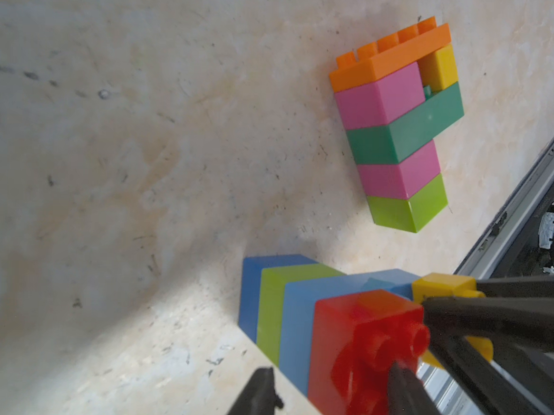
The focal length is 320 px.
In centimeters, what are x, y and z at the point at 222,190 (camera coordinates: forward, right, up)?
(13.9, -2.2, 0.6)

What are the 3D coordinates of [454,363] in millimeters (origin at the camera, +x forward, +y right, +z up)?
(106, 63, -51)

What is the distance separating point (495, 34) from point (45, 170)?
28.9 cm

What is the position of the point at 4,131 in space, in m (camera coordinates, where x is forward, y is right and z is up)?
(0.106, -0.079, 0.021)

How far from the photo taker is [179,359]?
14.0 centimetres

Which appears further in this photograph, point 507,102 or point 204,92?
point 507,102

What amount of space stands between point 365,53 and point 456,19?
4.53 inches

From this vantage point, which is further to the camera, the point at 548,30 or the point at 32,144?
the point at 548,30

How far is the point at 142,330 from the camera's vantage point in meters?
0.132

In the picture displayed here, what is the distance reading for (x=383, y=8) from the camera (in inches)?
6.58

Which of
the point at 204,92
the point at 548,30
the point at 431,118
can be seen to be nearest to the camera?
the point at 204,92

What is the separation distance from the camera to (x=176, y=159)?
5.07 inches

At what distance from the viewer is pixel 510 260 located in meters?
0.261

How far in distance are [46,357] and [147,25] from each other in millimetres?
110

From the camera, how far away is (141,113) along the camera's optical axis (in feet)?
0.398

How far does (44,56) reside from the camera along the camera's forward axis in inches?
4.25

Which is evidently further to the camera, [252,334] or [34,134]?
[252,334]

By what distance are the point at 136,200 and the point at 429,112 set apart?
137 mm

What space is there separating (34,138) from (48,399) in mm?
81

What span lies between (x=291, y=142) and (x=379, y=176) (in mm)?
49

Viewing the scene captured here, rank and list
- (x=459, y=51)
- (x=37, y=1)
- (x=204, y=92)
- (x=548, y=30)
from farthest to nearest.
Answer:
(x=548, y=30), (x=459, y=51), (x=204, y=92), (x=37, y=1)

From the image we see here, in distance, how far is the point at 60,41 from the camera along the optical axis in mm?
109

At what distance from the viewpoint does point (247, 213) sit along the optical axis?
0.145 metres
